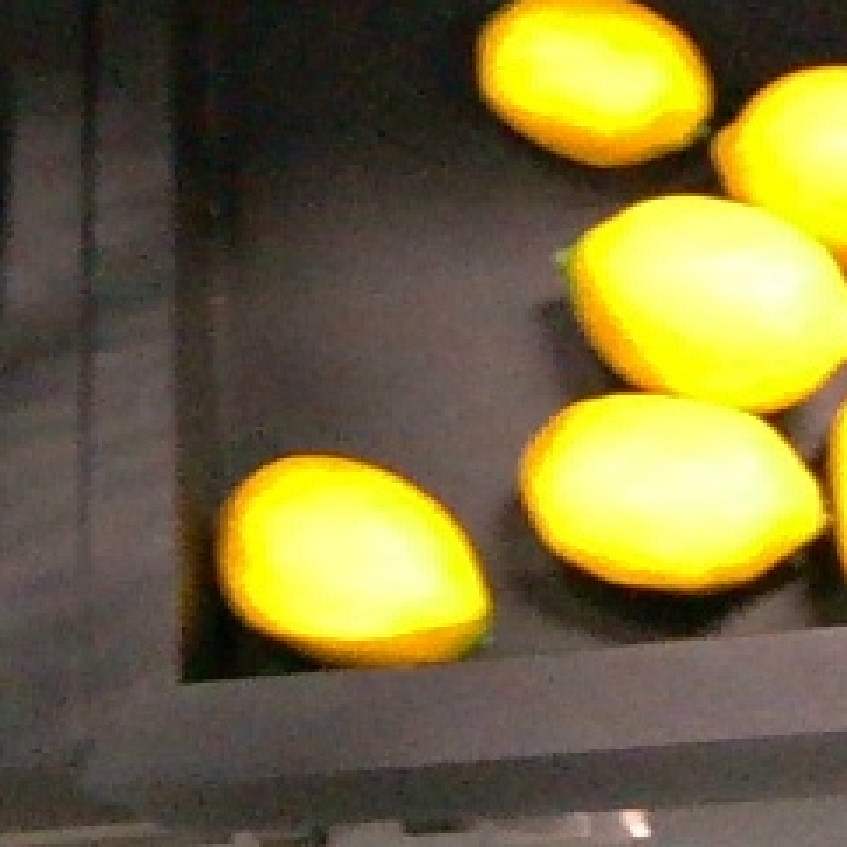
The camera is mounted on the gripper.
Vertical direction in the photo, the small yellow fruit near x=649, y=491 to the lemon bin near x=712, y=92: up.
For it to be horizontally centred in the picture, the lemon bin near x=712, y=92 would have to travel to the left.
The direction the small yellow fruit near x=649, y=491 must move sideways to be horizontally centred in the image is left.
